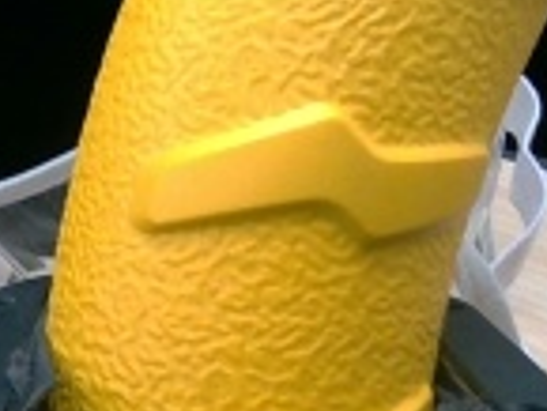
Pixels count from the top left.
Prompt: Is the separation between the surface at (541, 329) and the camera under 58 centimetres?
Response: Yes.

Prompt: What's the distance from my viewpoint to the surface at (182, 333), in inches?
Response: 2.8 inches.

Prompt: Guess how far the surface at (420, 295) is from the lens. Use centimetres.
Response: 7.7 centimetres.

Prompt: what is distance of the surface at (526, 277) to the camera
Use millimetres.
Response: 499 millimetres.

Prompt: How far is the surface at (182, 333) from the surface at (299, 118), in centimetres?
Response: 2.1 centimetres.

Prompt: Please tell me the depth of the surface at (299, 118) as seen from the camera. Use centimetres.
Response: 6.9 centimetres.

